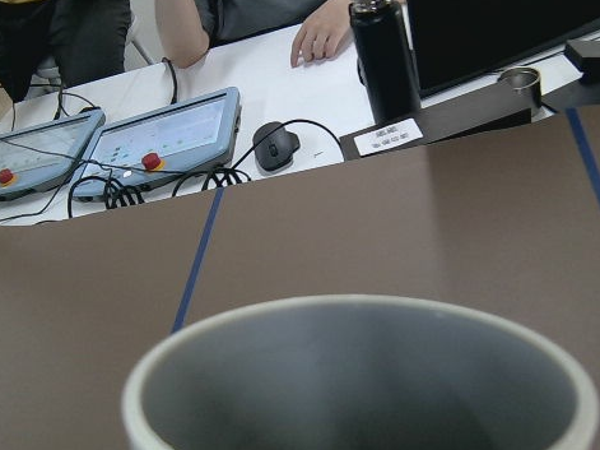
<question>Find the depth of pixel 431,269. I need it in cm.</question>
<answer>52.4 centimeters.</answer>
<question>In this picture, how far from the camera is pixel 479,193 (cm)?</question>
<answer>57.7 centimeters.</answer>
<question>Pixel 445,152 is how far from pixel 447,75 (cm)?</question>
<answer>9.9 centimeters.</answer>
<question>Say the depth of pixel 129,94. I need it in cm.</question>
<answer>130.7 centimeters.</answer>
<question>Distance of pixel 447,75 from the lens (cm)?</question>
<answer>67.8 centimeters.</answer>
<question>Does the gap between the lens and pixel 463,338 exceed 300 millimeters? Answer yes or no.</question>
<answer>No.</answer>
